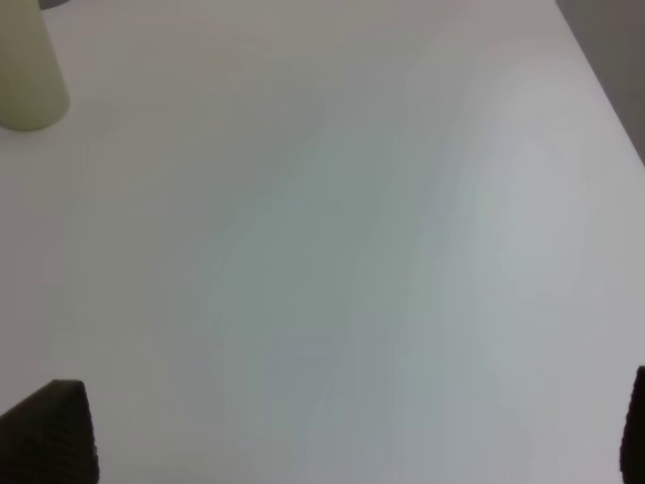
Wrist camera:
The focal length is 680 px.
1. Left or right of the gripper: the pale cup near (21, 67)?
left
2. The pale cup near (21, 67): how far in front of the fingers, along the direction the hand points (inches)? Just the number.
15.4
